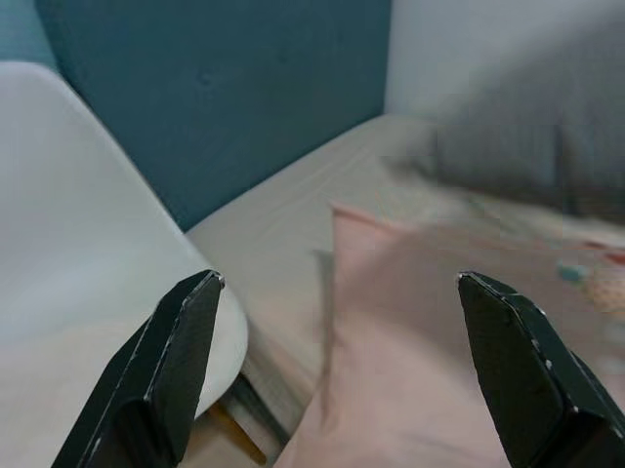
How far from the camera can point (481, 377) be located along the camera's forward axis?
9.8cm

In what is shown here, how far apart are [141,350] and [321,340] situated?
1.763ft

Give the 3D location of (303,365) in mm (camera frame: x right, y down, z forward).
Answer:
(-16, 193, 577)

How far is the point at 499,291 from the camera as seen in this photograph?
0.094 meters

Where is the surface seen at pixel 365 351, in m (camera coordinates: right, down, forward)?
(0.057, 0.134, 0.445)

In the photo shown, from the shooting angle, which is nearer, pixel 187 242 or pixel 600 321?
pixel 600 321

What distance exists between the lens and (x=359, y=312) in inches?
19.06

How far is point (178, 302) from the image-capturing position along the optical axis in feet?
0.285

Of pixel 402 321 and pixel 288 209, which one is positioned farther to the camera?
pixel 288 209

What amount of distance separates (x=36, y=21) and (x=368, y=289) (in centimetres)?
62.5

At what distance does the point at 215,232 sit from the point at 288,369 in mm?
352

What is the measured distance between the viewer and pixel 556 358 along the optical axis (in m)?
0.074

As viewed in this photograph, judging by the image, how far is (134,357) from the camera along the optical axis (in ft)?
0.242

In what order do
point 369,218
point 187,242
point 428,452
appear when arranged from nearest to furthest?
point 428,452 → point 369,218 → point 187,242

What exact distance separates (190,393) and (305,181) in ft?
2.863

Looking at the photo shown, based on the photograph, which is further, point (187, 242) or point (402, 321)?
point (187, 242)

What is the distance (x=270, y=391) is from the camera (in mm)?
651

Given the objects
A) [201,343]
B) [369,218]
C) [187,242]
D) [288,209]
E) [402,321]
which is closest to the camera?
[201,343]

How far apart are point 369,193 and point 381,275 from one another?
0.414 metres

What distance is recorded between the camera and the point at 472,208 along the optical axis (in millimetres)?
837

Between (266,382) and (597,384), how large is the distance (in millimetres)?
632

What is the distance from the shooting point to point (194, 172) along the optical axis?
81.5 cm

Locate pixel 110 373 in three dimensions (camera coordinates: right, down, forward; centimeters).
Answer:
(-3.6, 2.6, 7.1)
